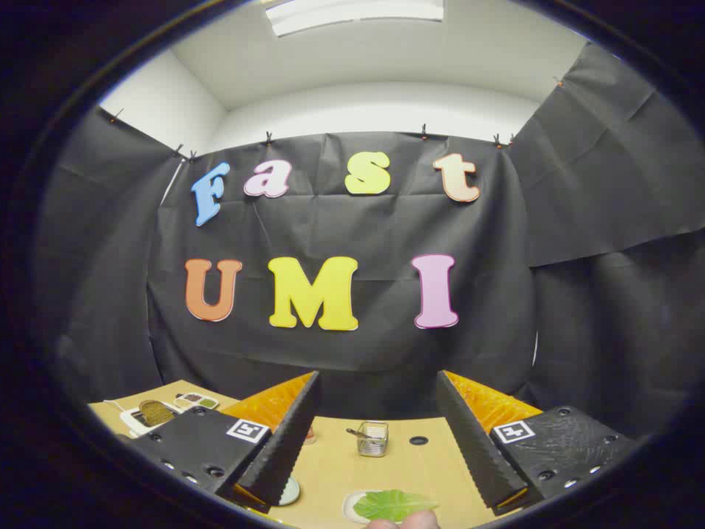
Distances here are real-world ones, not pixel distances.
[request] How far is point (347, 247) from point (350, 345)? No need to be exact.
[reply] Approx. 17in
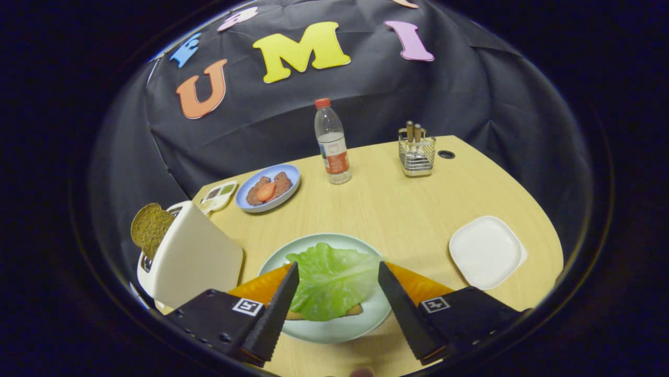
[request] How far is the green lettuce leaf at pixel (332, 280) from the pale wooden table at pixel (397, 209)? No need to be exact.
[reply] Approx. 8in
